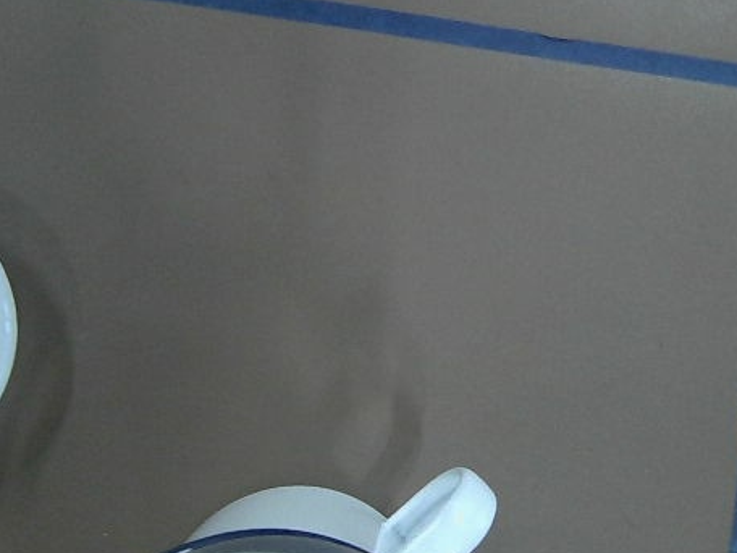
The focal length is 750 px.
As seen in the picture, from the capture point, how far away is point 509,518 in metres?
0.275

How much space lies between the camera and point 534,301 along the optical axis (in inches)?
11.09

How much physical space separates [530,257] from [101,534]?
0.617ft

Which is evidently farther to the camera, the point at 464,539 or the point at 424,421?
the point at 424,421

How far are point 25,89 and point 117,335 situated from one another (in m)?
0.098

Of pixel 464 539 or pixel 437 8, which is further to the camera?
pixel 437 8

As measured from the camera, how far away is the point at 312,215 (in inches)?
11.20

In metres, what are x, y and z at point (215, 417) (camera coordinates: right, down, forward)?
(-0.056, 0.052, 0.278)

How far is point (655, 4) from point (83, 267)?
0.241 m

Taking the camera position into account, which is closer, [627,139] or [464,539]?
[464,539]

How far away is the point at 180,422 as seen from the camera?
0.278 m

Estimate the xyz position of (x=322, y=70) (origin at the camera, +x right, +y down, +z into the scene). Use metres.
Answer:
(-0.017, -0.078, 0.290)

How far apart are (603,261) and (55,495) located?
220mm

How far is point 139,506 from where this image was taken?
0.275m

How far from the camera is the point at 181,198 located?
286 mm

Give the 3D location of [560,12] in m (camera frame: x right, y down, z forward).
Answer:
(0.075, -0.103, 0.292)

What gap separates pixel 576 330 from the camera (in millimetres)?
281

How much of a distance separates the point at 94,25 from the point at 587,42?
188mm

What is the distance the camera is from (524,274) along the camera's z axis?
282mm

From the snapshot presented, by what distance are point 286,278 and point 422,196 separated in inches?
2.36

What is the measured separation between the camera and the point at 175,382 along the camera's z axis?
27.9 cm
